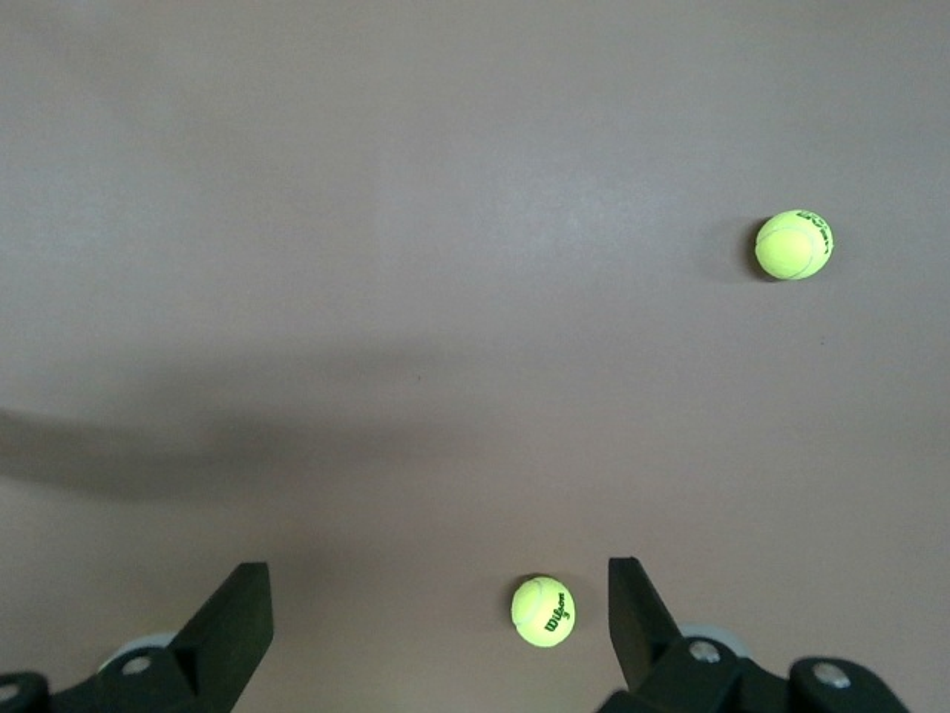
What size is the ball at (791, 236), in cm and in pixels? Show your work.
Physical size ≈ 6.5 cm
Opposite edges: (787, 211), (800, 278)
Size in pixels = √((800 - 787)² + (278 - 211)²) = 68 px
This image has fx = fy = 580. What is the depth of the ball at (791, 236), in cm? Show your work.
Depth = focal length · physical size / size in pixels = 580 · 6.5 / 68 = 55.4 cm
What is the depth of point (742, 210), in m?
0.583
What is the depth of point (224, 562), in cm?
63.8
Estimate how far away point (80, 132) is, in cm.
56.0
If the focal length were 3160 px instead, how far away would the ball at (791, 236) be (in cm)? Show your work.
Depth = focal length · physical size / size in pixels = 3160 · 6.5 / 68 = 302.1 cm
